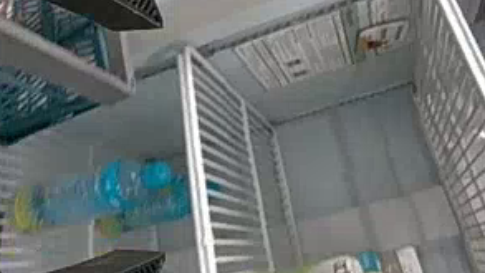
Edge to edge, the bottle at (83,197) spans 4.9 centimetres.
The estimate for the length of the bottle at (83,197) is 19.5 centimetres.
